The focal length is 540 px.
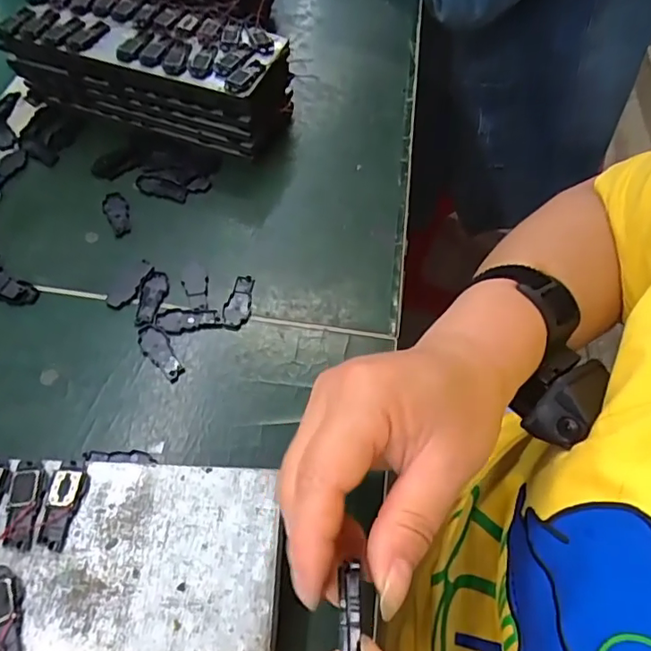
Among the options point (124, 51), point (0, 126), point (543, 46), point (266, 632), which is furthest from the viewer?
point (543, 46)

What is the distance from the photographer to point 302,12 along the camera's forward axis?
54.9cm

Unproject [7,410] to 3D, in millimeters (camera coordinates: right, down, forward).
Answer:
(-175, 47, 297)

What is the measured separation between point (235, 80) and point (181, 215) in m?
0.099

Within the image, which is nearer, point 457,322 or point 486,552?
point 457,322

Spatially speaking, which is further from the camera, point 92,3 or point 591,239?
point 92,3

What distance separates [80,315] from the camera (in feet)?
1.088

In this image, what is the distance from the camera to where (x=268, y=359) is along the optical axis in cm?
31.9

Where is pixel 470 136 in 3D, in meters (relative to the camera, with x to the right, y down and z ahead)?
(0.213, -0.278, 0.791)

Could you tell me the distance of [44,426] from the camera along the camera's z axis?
0.958 feet

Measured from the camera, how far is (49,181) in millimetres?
396

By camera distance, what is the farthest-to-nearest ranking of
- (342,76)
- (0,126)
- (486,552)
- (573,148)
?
(573,148) > (342,76) > (0,126) > (486,552)

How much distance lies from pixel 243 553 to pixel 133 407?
11.0cm

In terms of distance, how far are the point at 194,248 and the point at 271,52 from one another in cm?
15.7

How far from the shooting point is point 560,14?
1.953 feet

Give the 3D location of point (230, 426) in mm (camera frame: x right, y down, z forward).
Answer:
(-52, 55, 296)

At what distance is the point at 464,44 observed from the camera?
2.021ft

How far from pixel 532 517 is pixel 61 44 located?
0.424 metres

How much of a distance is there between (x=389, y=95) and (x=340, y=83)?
1.77 inches

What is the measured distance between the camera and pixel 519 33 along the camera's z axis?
61.3 centimetres

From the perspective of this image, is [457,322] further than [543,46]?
No

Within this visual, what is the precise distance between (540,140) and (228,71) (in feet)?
1.806

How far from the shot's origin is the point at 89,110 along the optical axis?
1.415 feet
